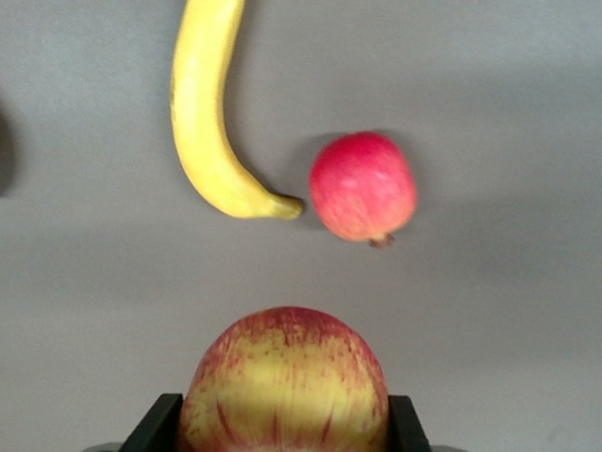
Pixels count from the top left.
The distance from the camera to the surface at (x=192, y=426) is 5.1 in.
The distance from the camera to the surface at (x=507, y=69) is 13.9 in.
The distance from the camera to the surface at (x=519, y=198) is 15.1 in.
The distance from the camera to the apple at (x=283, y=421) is 4.9 in.
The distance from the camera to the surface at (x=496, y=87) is 14.0 in.
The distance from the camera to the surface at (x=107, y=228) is 15.7 in.
